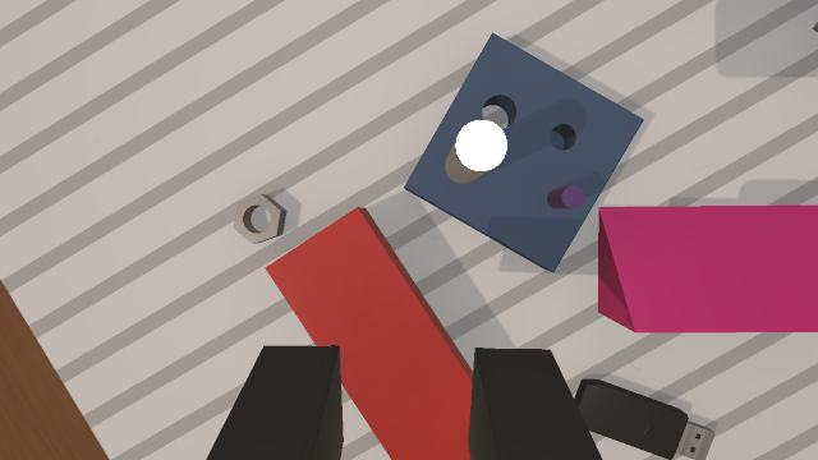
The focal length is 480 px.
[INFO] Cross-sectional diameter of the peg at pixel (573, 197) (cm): 0.7
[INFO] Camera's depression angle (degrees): 88
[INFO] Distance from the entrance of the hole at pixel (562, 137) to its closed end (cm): 1.4
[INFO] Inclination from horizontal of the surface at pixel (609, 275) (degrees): 90
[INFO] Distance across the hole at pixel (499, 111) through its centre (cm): 1.2
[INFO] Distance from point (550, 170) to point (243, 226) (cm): 11.1
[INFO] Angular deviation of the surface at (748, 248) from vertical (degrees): 52
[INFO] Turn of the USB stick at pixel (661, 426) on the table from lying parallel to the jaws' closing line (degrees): 19
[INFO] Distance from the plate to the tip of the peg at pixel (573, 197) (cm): 1.7
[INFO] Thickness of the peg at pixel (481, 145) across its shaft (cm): 1.2
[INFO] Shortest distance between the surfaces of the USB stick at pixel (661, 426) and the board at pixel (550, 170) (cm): 4.4
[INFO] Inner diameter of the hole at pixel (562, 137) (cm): 0.9
